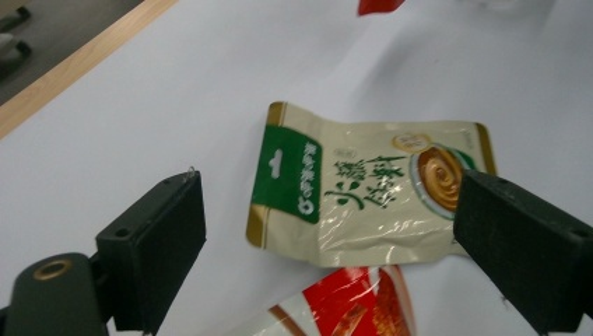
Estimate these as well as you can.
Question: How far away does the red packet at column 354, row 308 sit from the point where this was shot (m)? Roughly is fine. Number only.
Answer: 0.17

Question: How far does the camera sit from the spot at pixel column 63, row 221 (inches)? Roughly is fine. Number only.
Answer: 10

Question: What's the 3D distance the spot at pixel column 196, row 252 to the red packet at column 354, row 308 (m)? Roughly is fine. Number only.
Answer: 0.12

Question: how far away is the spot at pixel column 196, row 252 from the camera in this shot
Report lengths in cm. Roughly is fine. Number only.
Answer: 9

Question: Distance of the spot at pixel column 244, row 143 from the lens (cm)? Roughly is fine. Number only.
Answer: 27

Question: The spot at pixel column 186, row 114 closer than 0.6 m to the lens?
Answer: Yep.

